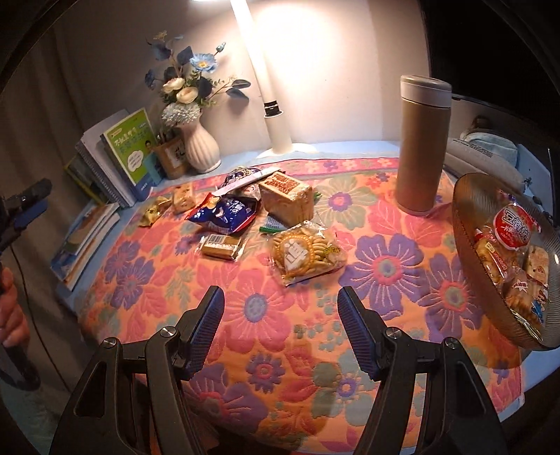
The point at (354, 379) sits 16.1 cm from the camera.
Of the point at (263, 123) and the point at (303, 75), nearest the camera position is the point at (303, 75).
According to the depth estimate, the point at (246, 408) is 16.2 cm from the camera.
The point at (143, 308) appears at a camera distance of 27.9 cm.
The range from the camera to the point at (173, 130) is 56.0 cm.
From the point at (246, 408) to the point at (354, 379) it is 11.1 cm.
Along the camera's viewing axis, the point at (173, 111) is 42.0 cm out.
